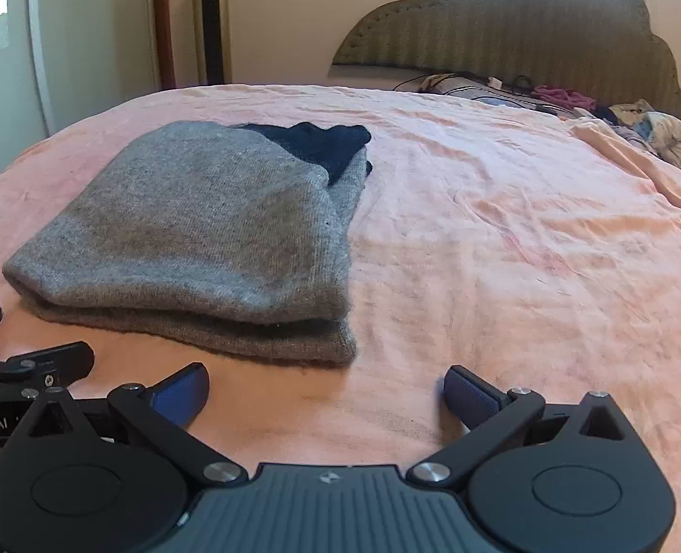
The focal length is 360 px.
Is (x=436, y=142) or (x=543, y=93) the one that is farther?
(x=543, y=93)

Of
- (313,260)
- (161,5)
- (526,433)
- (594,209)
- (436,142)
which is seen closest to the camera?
(526,433)

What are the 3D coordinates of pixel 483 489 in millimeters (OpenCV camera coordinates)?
(25, 37, 50)

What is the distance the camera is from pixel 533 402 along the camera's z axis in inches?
3.16

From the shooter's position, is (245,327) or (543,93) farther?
(543,93)

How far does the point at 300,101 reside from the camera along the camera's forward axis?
1.805 ft

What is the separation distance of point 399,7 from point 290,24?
1.479 feet

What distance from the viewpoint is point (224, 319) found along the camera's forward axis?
0.503 ft

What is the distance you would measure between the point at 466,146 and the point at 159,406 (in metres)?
0.419

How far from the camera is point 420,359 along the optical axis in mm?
157

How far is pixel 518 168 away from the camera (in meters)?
0.348

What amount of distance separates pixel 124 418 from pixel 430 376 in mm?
123

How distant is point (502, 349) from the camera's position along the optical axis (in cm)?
16.0

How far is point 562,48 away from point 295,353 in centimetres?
173.2

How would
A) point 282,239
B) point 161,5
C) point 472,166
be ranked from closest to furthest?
point 282,239, point 472,166, point 161,5

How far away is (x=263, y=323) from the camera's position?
5.56 inches

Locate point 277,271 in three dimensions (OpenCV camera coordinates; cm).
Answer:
(-2.8, -0.2, 15.9)

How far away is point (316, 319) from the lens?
0.478 feet

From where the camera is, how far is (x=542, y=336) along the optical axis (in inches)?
6.48

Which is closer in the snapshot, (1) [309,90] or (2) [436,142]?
(2) [436,142]

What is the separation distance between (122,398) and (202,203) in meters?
0.155

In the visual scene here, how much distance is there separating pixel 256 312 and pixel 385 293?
0.254ft

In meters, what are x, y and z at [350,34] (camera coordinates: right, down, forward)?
(0.049, -0.987, 1.206)
